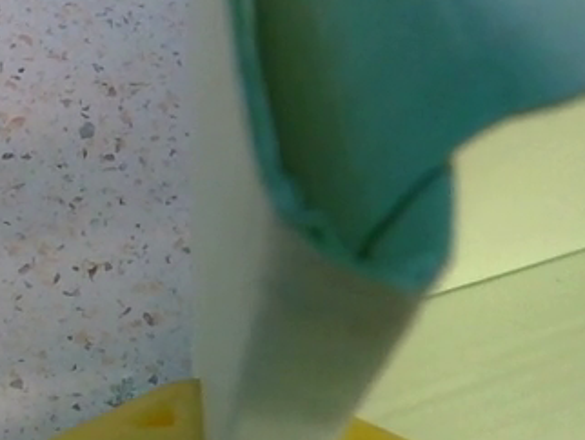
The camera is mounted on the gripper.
estimated 3D distance, pixel (166, 419) to pixel (79, 224) (meters)	0.11
estimated 3D distance, pixel (144, 362) to pixel (2, 113) (meters)	0.08
estimated 3D distance, pixel (79, 171) to pixel (100, 424) (meters)	0.12
nearest pick (pixel (166, 419), pixel (79, 171))	pixel (166, 419)
closest to lens, pixel (19, 160) or pixel (100, 424)	pixel (100, 424)
pixel (144, 362) observed depth (meters)	0.18
camera range to pixel (2, 113) (meters)	0.18
